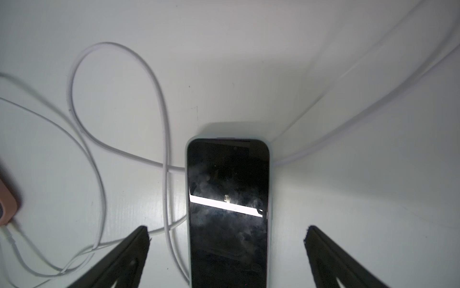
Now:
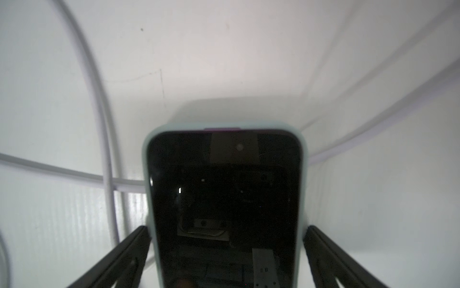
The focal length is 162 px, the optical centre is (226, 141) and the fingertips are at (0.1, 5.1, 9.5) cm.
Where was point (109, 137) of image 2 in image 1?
[167, 142]
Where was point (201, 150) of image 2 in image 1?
[216, 152]
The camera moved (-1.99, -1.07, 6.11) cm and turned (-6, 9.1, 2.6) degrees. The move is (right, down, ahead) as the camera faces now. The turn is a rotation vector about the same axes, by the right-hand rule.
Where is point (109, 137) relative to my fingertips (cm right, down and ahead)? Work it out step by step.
Same point in image 1: (167, 142)
Lens distortion: small
Corrected for the turn = (167, 142) rotated by (6, -9.1, -2.6) degrees = (135, 128)
Disparity in x = 135 - 109 = 26 px
Pixels from centre = 135 - 226 = -91 px
Depth = (focal length · move right - pixels from centre · move ahead) / disparity = (162 · (-1.99) - (-91) · 6.11) / 26 = (-322.38 - (-556.01)) / 26 = 233.63 / 26 = 9.0 cm
Right of the camera = (x - centre x) · depth / focal length = (109 - 226) · 9.0 / 162 = -6.5 cm
Down from the camera = (y - centre y) · depth / focal length = (137 - 141) · 9.0 / 162 = -0.2 cm
Offset = (right, down, depth) - fingertips = (-6.5, -0.2, 9.0) - (0.1, 5.1, 9.5) = (-6.6, -5.3, -0.5) cm
Between the fingers? no
